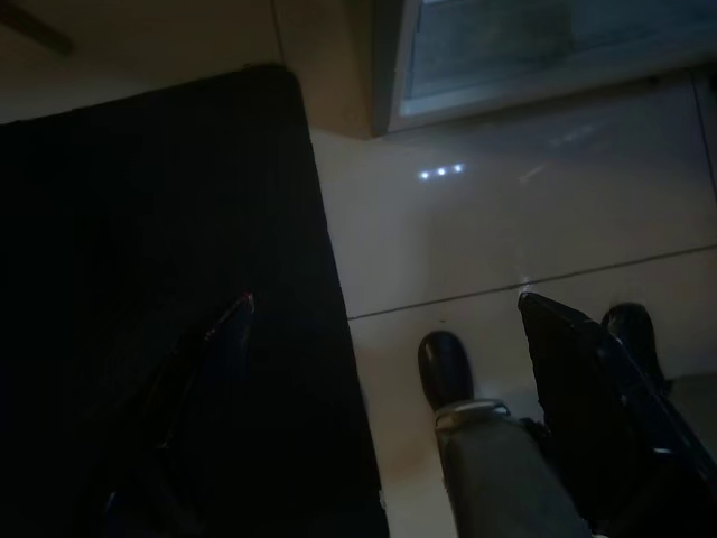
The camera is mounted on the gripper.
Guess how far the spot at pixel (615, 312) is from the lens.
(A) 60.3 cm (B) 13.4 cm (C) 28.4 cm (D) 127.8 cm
A
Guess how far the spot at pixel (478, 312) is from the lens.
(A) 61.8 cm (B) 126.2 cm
A
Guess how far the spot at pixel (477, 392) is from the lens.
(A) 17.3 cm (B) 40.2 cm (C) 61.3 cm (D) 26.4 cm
C
